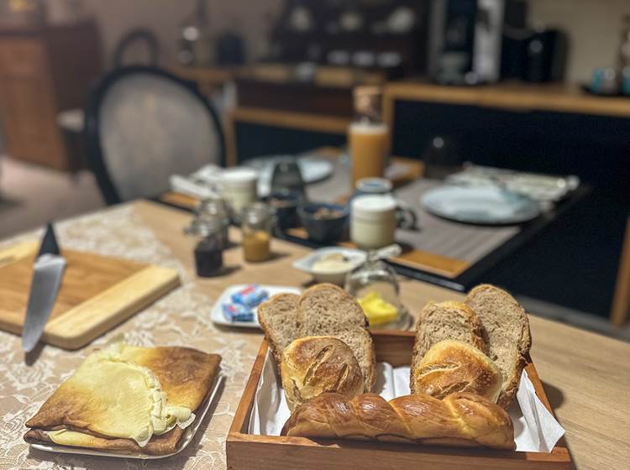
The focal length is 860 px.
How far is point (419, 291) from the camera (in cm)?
97.9
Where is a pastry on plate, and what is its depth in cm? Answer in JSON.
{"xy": [127, 399], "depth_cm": 72.4}
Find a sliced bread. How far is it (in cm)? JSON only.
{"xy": [503, 334], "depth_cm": 74.8}
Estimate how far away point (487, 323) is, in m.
0.76
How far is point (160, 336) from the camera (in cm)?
89.0
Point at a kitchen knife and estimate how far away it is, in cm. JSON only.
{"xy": [42, 289], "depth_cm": 95.5}
